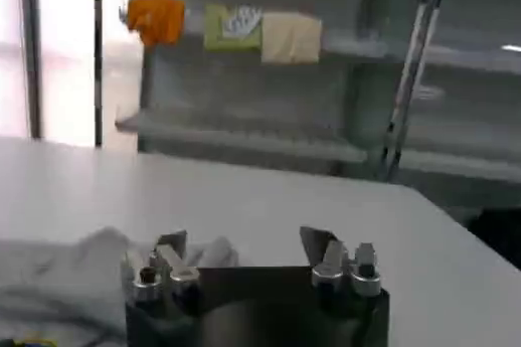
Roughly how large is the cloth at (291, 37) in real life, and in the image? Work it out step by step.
True span ≈ 18.7 cm
Endpoints: (263, 37), (320, 37)
Span in pixels = 320 - 263 = 57 px
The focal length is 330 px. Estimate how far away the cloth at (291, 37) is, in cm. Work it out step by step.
Depth = focal length * true span / span in pixels = 330 * 18.7 / 57 = 108.3 cm
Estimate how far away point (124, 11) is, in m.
1.120
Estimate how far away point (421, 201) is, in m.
0.598
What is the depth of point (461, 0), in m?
1.372
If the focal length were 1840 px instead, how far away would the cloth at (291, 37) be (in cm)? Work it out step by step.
Depth = focal length * true span / span in pixels = 1840 * 18.7 / 57 = 603.6 cm
